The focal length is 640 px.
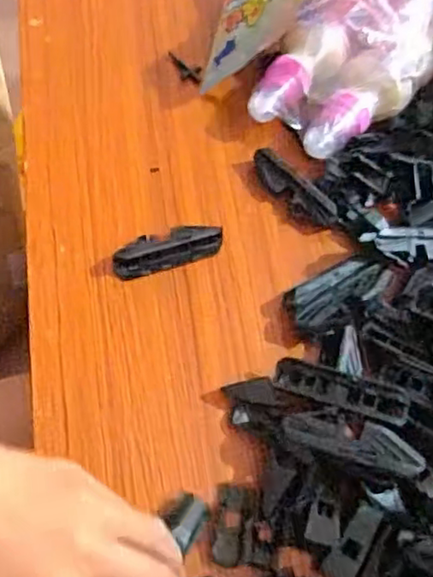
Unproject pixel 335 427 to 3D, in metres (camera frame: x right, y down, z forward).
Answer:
(0.063, 0.073, 0.349)

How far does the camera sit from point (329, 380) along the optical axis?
37.1cm

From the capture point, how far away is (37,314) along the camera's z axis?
1.294 ft

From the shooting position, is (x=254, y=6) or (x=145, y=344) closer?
(x=145, y=344)

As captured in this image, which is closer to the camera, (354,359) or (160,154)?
(354,359)

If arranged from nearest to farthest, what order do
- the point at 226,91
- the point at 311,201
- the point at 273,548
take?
the point at 273,548
the point at 311,201
the point at 226,91

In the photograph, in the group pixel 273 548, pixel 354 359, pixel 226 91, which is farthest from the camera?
pixel 226 91

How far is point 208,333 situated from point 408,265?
0.437 feet

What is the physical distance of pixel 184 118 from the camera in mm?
465

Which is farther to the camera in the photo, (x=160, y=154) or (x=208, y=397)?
(x=160, y=154)

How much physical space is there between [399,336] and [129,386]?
0.16 metres

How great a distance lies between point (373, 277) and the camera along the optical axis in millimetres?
406

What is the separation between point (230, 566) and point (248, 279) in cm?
16.9

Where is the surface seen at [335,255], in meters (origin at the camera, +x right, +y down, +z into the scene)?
(0.079, -0.023, 0.433)

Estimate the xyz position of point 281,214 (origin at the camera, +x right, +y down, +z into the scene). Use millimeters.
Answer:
(44, -51, 439)

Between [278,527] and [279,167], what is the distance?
0.744 feet

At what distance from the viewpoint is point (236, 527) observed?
35.5 centimetres

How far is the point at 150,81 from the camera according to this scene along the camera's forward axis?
18.60 inches

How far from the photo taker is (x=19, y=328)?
877 millimetres

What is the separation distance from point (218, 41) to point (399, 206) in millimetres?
177

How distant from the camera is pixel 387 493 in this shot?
355 millimetres

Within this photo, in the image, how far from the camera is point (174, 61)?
1.585 feet

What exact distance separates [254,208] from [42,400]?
0.19 m
